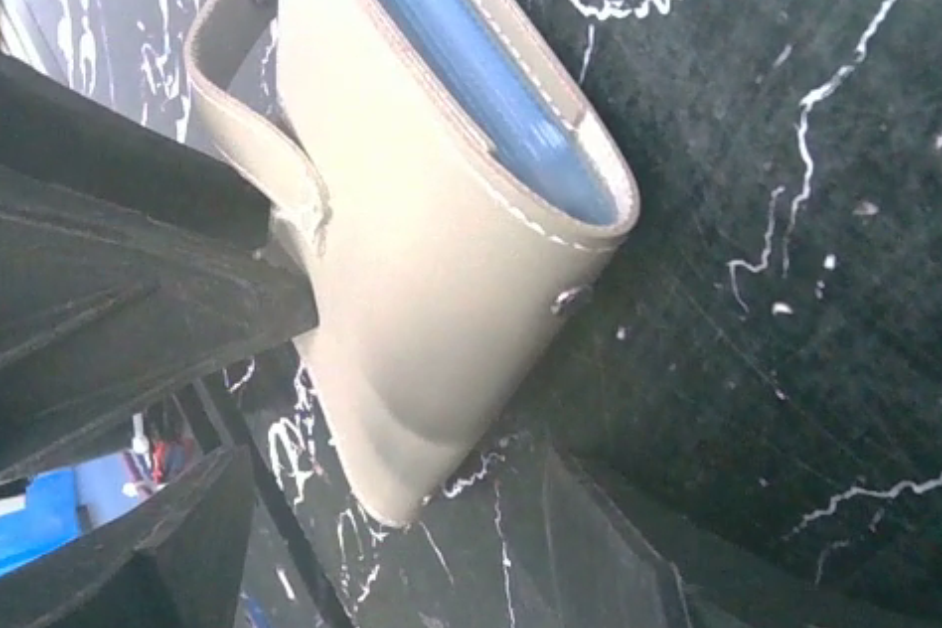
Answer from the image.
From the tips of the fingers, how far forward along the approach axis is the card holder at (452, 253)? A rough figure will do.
~0.01 m
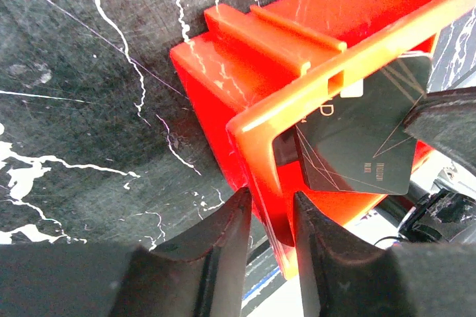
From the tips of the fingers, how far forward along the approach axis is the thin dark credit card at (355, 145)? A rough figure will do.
~0.01 m
